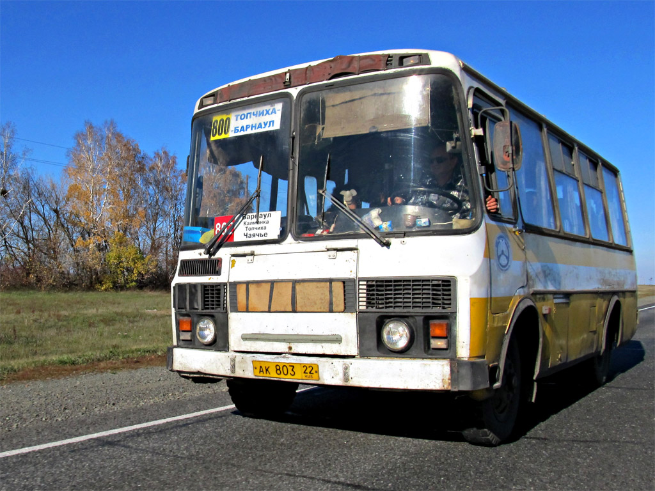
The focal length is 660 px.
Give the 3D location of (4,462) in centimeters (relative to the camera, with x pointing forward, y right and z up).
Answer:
(499, -243, -163)

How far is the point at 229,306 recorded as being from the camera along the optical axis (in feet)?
18.3

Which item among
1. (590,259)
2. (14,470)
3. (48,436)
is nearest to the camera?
(14,470)

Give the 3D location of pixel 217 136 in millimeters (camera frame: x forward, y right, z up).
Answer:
(6168, -1026, 1014)

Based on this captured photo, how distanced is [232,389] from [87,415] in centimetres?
172

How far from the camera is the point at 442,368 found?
184 inches

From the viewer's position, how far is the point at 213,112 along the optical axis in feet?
20.4

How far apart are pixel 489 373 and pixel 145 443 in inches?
113

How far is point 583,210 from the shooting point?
816 centimetres

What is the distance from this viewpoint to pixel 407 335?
15.8ft

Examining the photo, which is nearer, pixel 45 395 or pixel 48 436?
pixel 48 436

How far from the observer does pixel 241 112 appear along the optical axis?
6.01 meters

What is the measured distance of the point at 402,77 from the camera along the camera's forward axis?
5211 millimetres

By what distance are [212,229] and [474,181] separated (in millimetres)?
2345

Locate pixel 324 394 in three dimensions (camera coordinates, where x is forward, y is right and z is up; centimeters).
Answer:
(794, -3, -179)

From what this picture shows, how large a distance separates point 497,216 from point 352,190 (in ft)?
3.89

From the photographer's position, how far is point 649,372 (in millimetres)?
10000

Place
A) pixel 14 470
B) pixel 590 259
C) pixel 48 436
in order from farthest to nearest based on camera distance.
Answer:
pixel 590 259
pixel 48 436
pixel 14 470

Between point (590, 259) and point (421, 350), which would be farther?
point (590, 259)

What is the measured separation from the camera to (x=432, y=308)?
15.7 ft

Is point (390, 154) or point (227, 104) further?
point (227, 104)

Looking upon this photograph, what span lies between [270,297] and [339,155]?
4.19 feet

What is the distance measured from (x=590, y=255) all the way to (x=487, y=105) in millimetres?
3238
